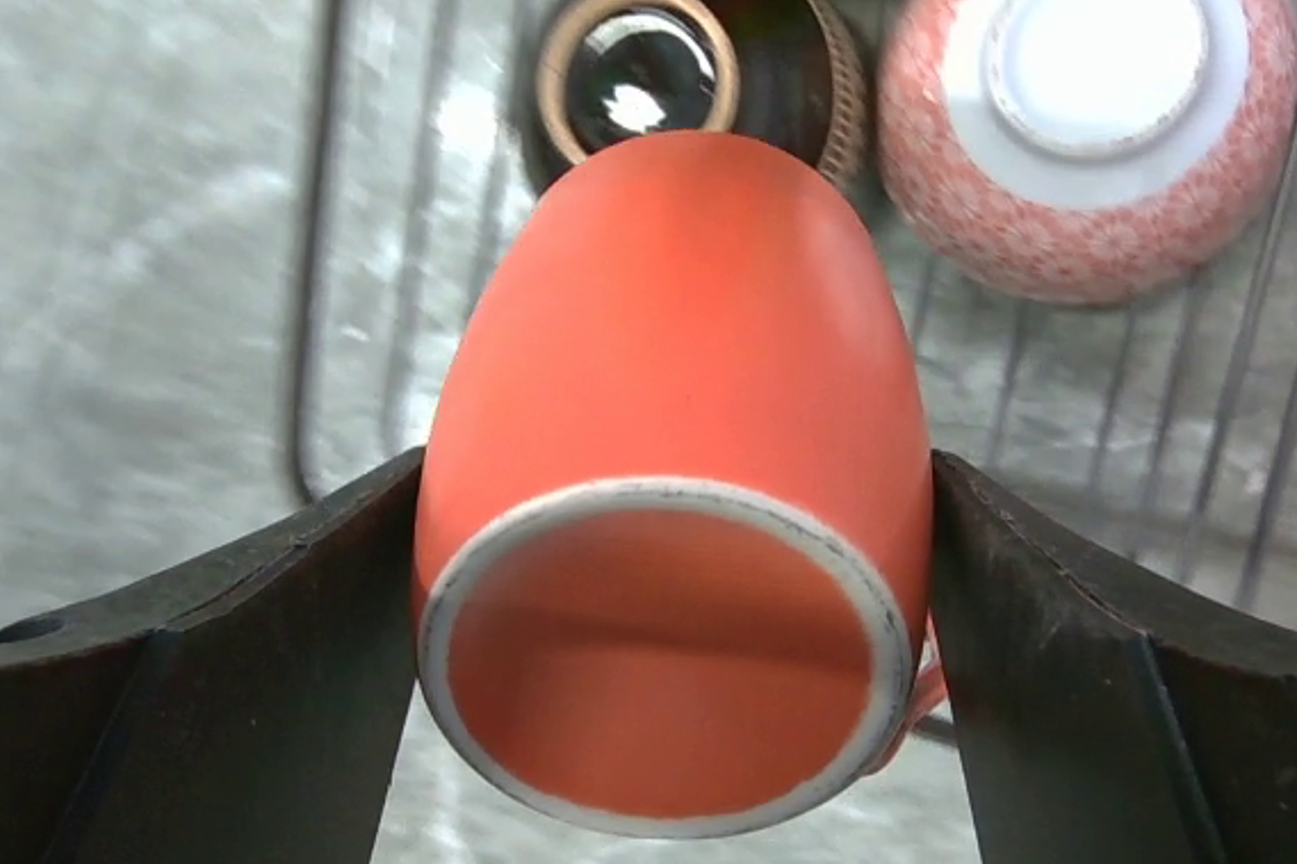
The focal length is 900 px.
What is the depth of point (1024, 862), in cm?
9.8
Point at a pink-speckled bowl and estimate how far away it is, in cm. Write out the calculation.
Position in the image: (1092, 78)
Edges: (878, 95), (1295, 95)
Size in pixels = 1295 − 878 = 417 px
Real size ≈ 10.2 cm
Distance = focal length × real size ÷ size in pixels = 900 × 10.2 ÷ 417 = 22.0 cm
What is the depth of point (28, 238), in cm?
40.8
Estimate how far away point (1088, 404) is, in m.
0.289
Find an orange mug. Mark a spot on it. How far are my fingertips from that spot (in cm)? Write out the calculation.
Where the fingertips would meet: pixel (680, 471), depth ≈ 14.9 cm
Orange mug: pixel (678, 502), depth ≈ 9.4 cm
Forward = object depth − fingertip depth = 9.4 − 14.9 = -5.5 cm
Right of the fingertips ≈ 0.2 cm
Down from the fingertips ≈ -0.3 cm
Total distance = √(forward² + right² + down²) = √((-5.5)² + 0.2² + (-0.3)²) = 5.5 cm
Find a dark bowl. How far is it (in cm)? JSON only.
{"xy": [698, 33], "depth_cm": 22.8}
